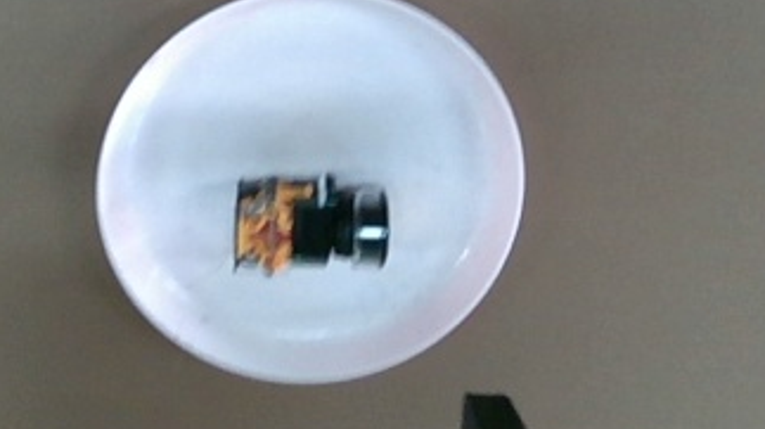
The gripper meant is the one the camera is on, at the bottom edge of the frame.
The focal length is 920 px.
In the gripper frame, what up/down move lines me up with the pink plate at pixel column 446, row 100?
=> 2.3 centimeters up
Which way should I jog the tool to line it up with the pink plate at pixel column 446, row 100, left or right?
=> right
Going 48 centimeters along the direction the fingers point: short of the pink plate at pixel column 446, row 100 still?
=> no
